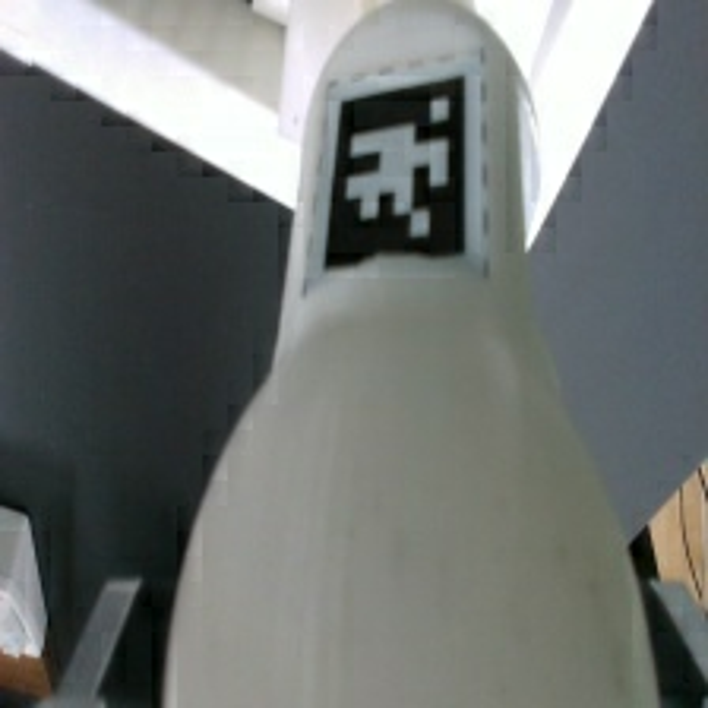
How far away does pixel (96, 279) sit from the point where this was shot? (in cm) Answer: 24.2
Let me know the depth of pixel (621, 52). (in cm) Answer: 14.8
Give an estimate of the distance between pixel (42, 507) and pixel (621, 52). (in cm) Answer: 36.6
Pixel (636, 109) is how far from pixel (671, 475)? (in cm) Answer: 15.5
So which is further, pixel (42, 184) or pixel (42, 507)? Answer: pixel (42, 507)
I wonder if pixel (671, 475) is further away from the camera than pixel (636, 109). Yes or no? Answer: Yes
Estimate the distance between the camera and pixel (621, 184). (in cm) Answer: 20.5
